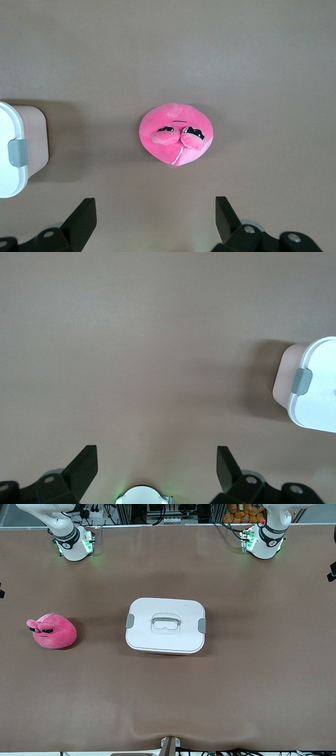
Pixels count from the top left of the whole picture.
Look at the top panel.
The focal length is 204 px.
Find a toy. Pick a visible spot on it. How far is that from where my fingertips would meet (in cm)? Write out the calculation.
Where the fingertips would meet: pixel (155, 200), depth ≈ 16.4 cm
Toy: pixel (176, 134), depth ≈ 42.6 cm
Forward = object depth - fingertip depth = 42.6 - 16.4 = 26.2 cm
Right of the fingertips ≈ 2.5 cm
Down from the fingertips ≈ -4.4 cm
Straight-line distance = √(forward² + right² + down²) = √(26.2² + 2.5² + (-4.4)²) = 26.7 cm
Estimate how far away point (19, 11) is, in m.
0.562
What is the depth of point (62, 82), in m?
0.591
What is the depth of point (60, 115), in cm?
60.9
